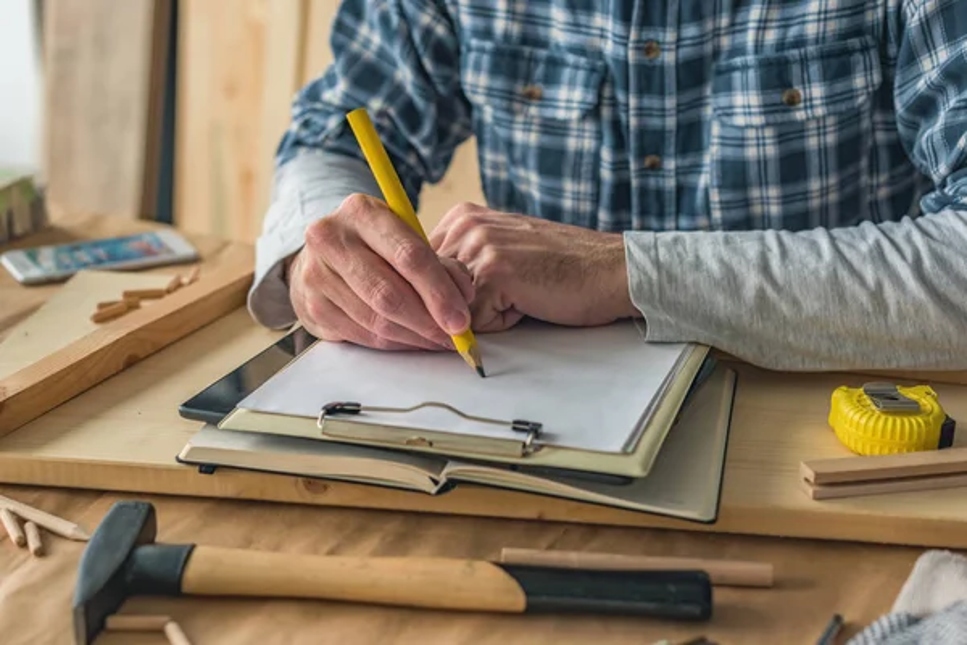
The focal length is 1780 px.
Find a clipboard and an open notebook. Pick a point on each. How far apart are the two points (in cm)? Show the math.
Clipboard: pixel (474, 445), depth ≈ 95.5 cm
Open notebook: pixel (431, 473), depth ≈ 96.1 cm
Gap in the image plane ≈ 2.8 cm
Depth gap = 96.1 - 95.5 = 0.6 cm
Straight-line distance = √(gap in the image plane² + depth gap²) = √(2.8² + 0.6²) = 2.9 cm
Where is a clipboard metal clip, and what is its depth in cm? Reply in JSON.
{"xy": [440, 437], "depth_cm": 96.1}
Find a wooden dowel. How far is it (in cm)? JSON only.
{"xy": [645, 565], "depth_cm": 90.8}
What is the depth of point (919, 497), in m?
0.974
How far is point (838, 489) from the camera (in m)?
0.973
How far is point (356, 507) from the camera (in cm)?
99.0
